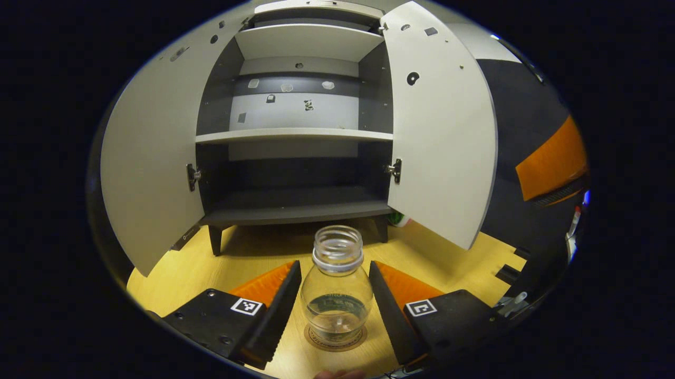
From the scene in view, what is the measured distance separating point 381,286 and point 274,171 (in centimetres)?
53.3

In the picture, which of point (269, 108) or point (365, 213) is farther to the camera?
point (269, 108)

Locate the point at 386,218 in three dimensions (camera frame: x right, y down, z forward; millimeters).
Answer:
(131, 80, 426)

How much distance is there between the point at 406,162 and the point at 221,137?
15.20 inches

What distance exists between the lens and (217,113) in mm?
350

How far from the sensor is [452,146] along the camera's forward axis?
0.216m

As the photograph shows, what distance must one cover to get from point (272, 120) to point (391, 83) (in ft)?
1.360

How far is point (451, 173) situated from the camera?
227mm

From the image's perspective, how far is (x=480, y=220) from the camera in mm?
176

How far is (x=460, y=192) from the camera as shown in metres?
0.212

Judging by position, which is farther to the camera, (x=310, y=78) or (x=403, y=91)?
(x=310, y=78)

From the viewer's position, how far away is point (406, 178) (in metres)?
0.337

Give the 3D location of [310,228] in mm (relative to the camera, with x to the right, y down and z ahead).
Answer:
(-81, 126, 502)

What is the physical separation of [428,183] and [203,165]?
1.565 feet

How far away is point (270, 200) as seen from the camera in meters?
0.421

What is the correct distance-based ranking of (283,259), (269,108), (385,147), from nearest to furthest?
(283,259), (385,147), (269,108)

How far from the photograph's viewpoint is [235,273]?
279 millimetres
